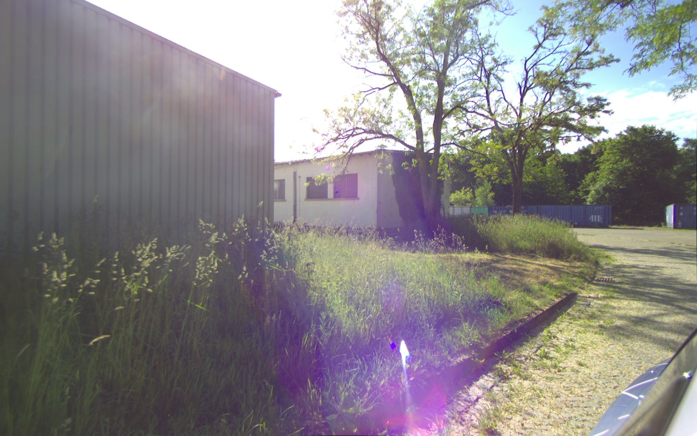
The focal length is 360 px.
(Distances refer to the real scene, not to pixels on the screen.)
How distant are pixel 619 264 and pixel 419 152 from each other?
9343mm

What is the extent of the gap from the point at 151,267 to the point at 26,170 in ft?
11.1

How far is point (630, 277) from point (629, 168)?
52.6m

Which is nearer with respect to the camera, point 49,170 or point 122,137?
point 49,170

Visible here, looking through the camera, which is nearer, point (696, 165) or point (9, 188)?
point (9, 188)

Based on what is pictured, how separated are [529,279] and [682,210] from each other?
137ft

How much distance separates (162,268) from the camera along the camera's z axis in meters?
4.08

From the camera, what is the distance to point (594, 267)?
1099 cm

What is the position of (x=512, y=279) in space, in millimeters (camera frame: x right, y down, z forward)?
(3882, 1450, 8307)

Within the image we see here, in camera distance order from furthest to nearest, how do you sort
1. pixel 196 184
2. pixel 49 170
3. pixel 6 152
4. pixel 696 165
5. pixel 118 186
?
pixel 696 165
pixel 196 184
pixel 118 186
pixel 49 170
pixel 6 152

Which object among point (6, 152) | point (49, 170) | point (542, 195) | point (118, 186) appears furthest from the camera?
point (542, 195)

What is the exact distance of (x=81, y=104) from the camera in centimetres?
611

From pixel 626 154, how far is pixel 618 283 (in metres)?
56.8

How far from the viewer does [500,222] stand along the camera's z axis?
17.2m

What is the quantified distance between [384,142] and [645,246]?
13.7m

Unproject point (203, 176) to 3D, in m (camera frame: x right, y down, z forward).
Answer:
(-3.07, -0.80, 7.88)

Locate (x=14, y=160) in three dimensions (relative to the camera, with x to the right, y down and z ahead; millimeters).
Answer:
(-4985, -783, 5457)

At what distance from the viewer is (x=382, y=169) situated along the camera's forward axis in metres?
15.9

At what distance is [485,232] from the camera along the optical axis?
14.9m

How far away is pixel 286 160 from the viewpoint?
2309 centimetres

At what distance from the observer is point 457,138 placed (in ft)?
60.3

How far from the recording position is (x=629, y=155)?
51.0m

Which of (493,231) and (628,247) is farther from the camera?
(628,247)
